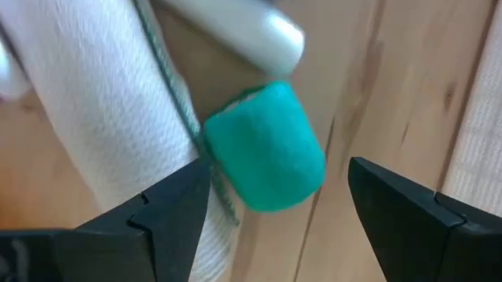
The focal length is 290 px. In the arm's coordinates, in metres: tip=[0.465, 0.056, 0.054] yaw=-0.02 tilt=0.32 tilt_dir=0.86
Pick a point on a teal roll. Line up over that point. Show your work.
Teal roll: pixel (265, 146)
Spot straight below the gripper: (276, 164)
Offset right in the image ≈ -0.005 m
Offset up in the image ≈ 0.008 m
Image right, in the arm's axes = (cos(yaw), sin(yaw)) = (cos(-0.02), sin(-0.02)) = (1.000, -0.020)
Image up, in the arm's axes = (-sin(yaw), cos(yaw)) = (0.020, 1.000)
Move = offset right * image right + offset up * image up = -0.005 * (1.000, -0.020) + 0.008 * (0.020, 1.000) = (-0.005, 0.008) m
Target = tip + move = (0.465, 0.056) + (-0.005, 0.008) = (0.460, 0.064) m
Length of the move = sqrt((-0.005)^2 + 0.008^2) = 0.009 m
Lined up before the move (within 0.02 m)? 0.009 < 0.02, so yes
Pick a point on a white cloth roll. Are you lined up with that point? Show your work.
White cloth roll: pixel (95, 99)
Spot straight below the gripper: (276, 164)
Offset right in the image ≈ -0.072 m
Offset up in the image ≈ 0.029 m
Image right, in the arm's axes = (cos(yaw), sin(yaw)) = (cos(-0.02), sin(-0.02)) = (1.000, -0.020)
Image up, in the arm's axes = (-sin(yaw), cos(yaw)) = (0.020, 1.000)
Move = offset right * image right + offset up * image up = -0.072 * (1.000, -0.020) + 0.029 * (0.020, 1.000) = (-0.071, 0.030) m
Target = tip + move = (0.465, 0.056) + (-0.071, 0.030) = (0.394, 0.086) m
Length of the move = sqrt((-0.071)^2 + 0.030^2) = 0.077 m
Lined up (within 0.02 m)? 0.077 >= 0.02, so no
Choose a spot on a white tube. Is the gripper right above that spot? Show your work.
White tube: pixel (230, 20)
Spot straight below the gripper: (276, 164)
Offset right in the image ≈ -0.017 m
Offset up in the image ≈ 0.066 m
Image right, in the arm's axes = (cos(yaw), sin(yaw)) = (cos(-0.02), sin(-0.02)) = (1.000, -0.020)
Image up, in the arm's axes = (-sin(yaw), cos(yaw)) = (0.020, 1.000)
Move = offset right * image right + offset up * image up = -0.017 * (1.000, -0.020) + 0.066 * (0.020, 1.000) = (-0.016, 0.066) m
Target = tip + move = (0.465, 0.056) + (-0.016, 0.066) = (0.449, 0.122) m
Length of the move = sqrt((-0.016)^2 + 0.066^2) = 0.068 m
Lined up (within 0.02 m)? 0.068 >= 0.02, so no
